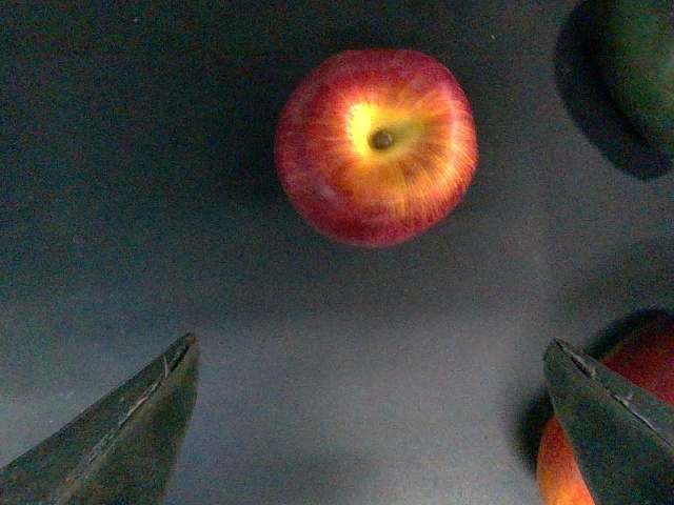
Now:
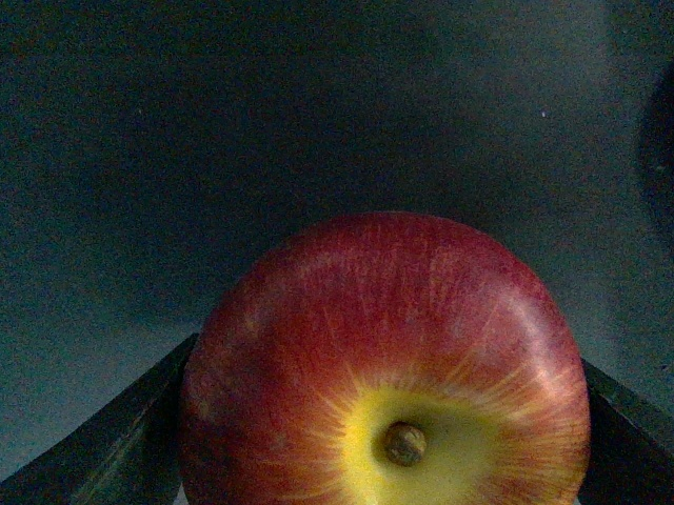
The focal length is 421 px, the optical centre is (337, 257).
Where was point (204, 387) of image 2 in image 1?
on the gripper
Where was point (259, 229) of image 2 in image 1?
hidden
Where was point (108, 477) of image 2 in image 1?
on the gripper
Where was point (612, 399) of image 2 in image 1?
on the gripper
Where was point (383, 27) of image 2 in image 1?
out of view
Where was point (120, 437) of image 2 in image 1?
on the gripper
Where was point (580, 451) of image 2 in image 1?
on the gripper
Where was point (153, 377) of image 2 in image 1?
on the gripper
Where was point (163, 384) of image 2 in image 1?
on the gripper
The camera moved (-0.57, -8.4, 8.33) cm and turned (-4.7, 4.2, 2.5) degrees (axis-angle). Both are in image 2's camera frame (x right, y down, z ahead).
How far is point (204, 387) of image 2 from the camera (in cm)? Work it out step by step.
Same point in image 1: it moves with the camera, so can't triangulate
Depth by eye ~ 7.1 cm
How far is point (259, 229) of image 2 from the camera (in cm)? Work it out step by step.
Same point in image 1: hidden, so can't triangulate
Depth by eye ~ 12.3 cm
